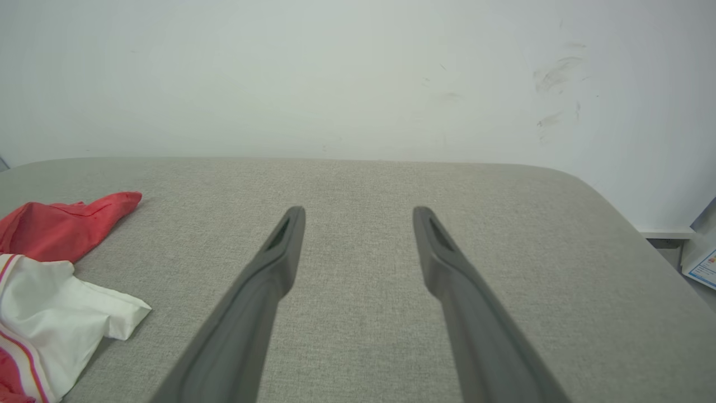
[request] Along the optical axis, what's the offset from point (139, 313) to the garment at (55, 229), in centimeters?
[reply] 4.9
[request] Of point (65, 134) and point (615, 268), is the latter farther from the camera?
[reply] No.
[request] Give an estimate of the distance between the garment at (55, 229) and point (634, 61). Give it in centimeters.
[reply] 92.1
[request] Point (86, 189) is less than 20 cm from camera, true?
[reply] No.
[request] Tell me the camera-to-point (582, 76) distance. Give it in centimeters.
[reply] 51.0
